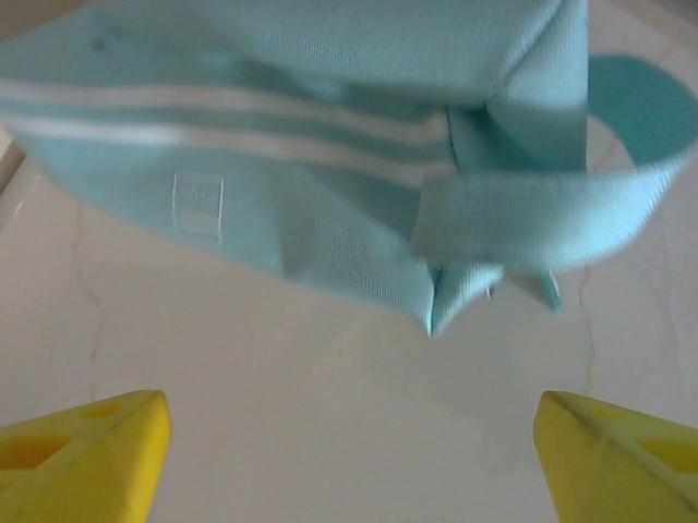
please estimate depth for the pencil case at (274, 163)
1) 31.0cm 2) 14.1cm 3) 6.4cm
2) 14.1cm
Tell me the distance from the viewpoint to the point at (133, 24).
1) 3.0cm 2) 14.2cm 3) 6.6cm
2) 14.2cm
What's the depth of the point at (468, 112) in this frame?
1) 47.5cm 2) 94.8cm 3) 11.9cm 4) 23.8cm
3) 11.9cm
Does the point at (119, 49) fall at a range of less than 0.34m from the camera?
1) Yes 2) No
1) Yes
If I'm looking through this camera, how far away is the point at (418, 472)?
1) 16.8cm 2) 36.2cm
1) 16.8cm
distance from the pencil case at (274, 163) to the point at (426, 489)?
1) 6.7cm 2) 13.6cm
2) 13.6cm
